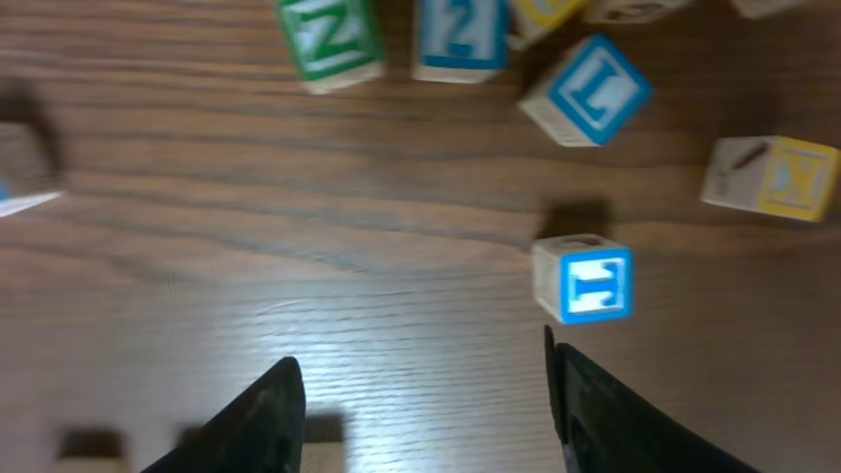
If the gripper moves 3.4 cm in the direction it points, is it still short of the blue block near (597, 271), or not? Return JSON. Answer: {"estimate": true}
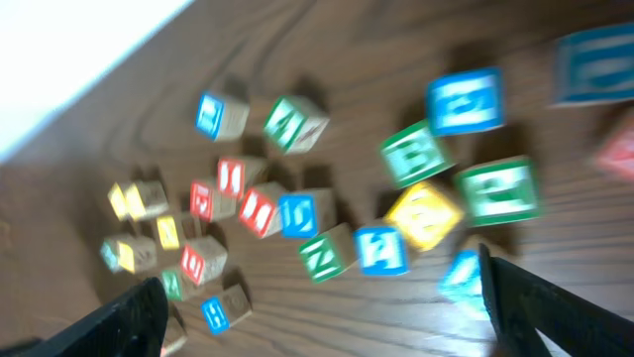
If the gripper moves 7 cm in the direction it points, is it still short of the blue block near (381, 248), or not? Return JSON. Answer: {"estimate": true}
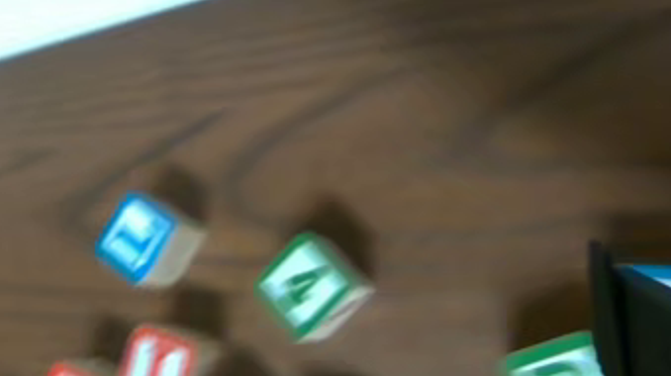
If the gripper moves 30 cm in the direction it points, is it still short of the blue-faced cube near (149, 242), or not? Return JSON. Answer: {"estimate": false}
